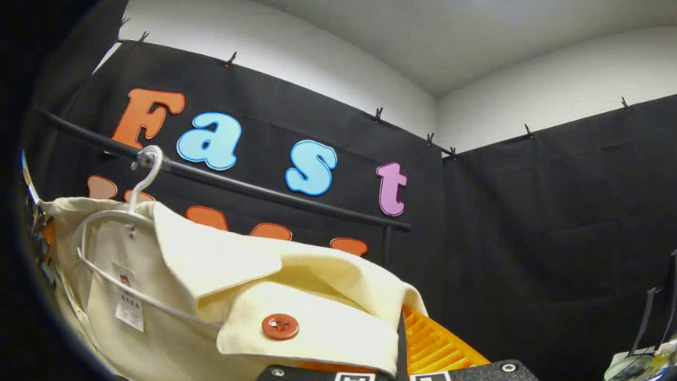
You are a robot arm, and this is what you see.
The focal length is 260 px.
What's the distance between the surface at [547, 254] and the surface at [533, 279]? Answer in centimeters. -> Around 15.2 centimeters
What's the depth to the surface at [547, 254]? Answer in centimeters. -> Around 80.8 centimeters
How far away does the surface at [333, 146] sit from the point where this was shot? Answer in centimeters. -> Around 111.3 centimeters
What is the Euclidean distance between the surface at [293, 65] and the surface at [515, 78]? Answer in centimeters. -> Around 234.5 centimeters
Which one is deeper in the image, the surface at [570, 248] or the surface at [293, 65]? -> The surface at [293, 65]
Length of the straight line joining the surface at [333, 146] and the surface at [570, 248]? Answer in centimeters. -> Around 122.3 centimeters
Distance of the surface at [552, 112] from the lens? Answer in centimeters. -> Around 148.2 centimeters
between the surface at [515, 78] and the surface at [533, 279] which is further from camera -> The surface at [515, 78]
